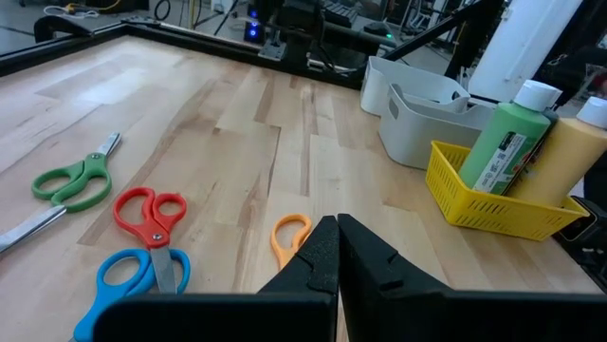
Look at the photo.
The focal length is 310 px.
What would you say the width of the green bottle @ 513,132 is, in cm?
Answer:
Approximately 4.7 centimeters
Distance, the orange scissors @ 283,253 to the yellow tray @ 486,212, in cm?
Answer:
Approximately 23.0 centimeters
